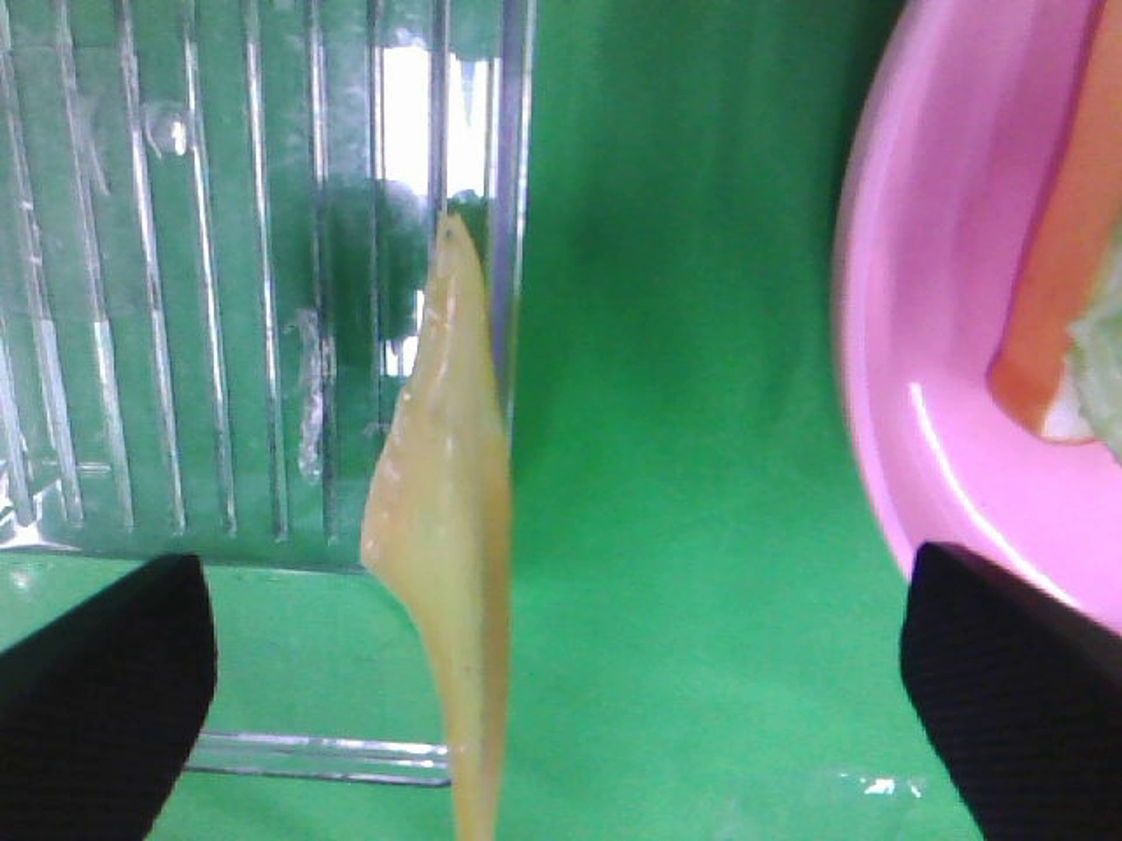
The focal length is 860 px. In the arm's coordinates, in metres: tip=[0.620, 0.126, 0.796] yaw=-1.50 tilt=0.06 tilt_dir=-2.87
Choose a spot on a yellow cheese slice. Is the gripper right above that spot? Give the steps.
Yellow cheese slice: pixel (453, 524)
Where the gripper would land: (549, 410)
Gap right in the image ≈ -0.018 m
Gap up in the image ≈ -0.008 m
Image right, in the arm's axes = (cos(yaw), sin(yaw)) = (cos(-1.50), sin(-1.50)) = (0.071, -0.997)
Image up, in the arm's axes = (-sin(yaw), cos(yaw)) = (0.997, 0.071)
Move = gap right * image right + gap up * image up = -0.018 * (0.071, -0.997) + (-0.008) * (0.997, 0.071) = (-0.009, 0.017) m
Target = tip + move = (0.620, 0.126) + (-0.009, 0.017) = (0.611, 0.143) m
Distance to move = sqrt((-0.009)^2 + 0.017^2) = 0.019 m
Lined up (within 0.02 m)? 0.019 < 0.02, so yes
